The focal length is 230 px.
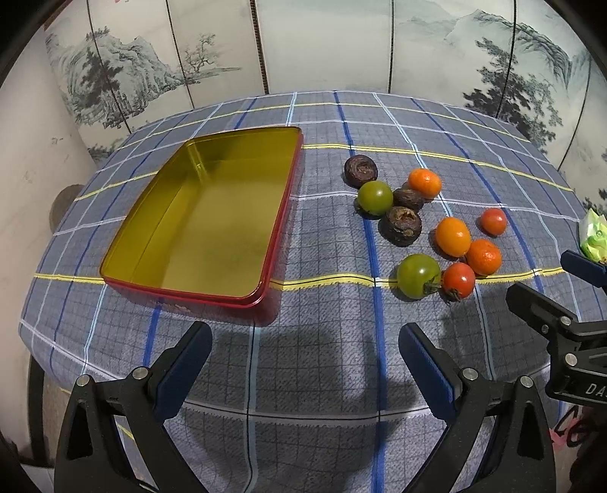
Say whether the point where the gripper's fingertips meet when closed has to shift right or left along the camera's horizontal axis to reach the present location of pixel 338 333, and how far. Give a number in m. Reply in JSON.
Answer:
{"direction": "right", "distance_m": 0.026}

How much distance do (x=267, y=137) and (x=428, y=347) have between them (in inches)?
11.46

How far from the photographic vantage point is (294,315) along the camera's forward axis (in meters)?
0.179

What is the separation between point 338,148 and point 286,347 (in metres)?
0.280

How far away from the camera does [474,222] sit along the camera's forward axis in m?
0.221

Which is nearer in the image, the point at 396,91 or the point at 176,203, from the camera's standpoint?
the point at 176,203

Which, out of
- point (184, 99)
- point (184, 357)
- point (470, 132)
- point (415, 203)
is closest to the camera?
point (184, 357)

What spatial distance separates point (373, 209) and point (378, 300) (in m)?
0.090

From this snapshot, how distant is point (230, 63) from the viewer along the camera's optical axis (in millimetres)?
689

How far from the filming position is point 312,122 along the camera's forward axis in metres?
0.377

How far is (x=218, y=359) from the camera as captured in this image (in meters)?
0.162

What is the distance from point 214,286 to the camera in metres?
0.199

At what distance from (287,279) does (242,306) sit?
0.064 meters

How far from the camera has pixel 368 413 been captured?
125 millimetres

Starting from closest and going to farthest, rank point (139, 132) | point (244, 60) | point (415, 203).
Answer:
point (415, 203), point (139, 132), point (244, 60)

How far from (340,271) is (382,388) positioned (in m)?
0.102

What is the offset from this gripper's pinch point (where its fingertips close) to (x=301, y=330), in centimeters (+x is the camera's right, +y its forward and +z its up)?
(-0.2, 4.1, -2.1)

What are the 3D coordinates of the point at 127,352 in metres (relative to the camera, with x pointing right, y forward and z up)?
(-0.171, 0.163, -0.093)

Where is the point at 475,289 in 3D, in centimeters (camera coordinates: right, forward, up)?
(16.4, 17.6, -3.1)

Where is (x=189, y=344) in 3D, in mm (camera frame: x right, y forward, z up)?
(-46, 80, -35)

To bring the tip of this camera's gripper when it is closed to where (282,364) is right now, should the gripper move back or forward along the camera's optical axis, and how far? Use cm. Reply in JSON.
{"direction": "forward", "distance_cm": 2.7}

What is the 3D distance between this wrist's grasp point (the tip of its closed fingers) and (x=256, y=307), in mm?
34

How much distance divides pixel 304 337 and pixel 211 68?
114.2 cm

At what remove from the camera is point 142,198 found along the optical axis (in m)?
0.218

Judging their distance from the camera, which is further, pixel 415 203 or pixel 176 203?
pixel 176 203

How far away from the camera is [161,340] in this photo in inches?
6.77
